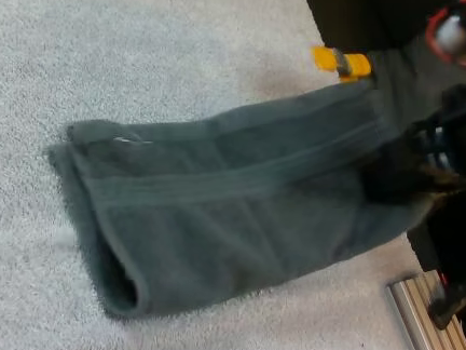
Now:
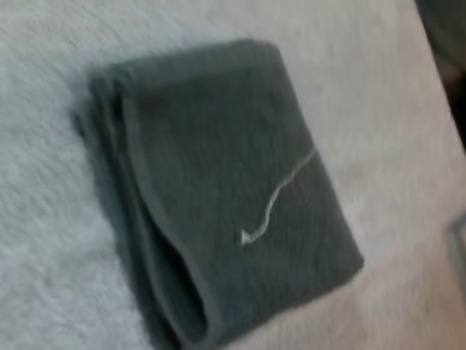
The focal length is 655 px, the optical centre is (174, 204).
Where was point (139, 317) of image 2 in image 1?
[95, 296]
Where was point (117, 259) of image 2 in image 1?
[79, 253]
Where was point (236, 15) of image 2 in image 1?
[184, 102]
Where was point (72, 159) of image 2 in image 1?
[49, 181]
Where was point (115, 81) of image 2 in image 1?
[81, 128]
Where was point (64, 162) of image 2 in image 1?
[43, 182]
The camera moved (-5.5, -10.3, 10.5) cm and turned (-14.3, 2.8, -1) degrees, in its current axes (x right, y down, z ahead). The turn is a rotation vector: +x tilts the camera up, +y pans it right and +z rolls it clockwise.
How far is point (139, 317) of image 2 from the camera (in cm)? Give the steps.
Same point in image 1: (95, 296)
Lens distortion: small
Corrected for the turn = (95, 296) rotated by (14.3, -2.8, 1) degrees = (62, 130)
Shift in y = 130 − 317 = -187 px
Pixels from centre = 130 − 204 = -74 px
Depth = (focal length × move down − pixels from centre × move ahead) / shift = (655 × (-10.3) − (-74) × 10.5) / (-187) = (-6746.5 − (-777)) / (-187) = -5969.5 / (-187) = 31.9 cm
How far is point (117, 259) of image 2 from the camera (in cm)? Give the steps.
Same point in image 1: (79, 253)
Lens distortion: small
Corrected for the turn = (79, 253) rotated by (14.3, -2.8, 1) degrees = (45, 86)
Shift in y = 86 − 259 = -173 px
Pixels from centre = 86 − 204 = -118 px
Depth = (focal length × move down − pixels from centre × move ahead) / shift = (655 × (-10.3) − (-118) × 10.5) / (-173) = (-6746.5 − (-1239)) / (-173) = -5507.5 / (-173) = 31.8 cm
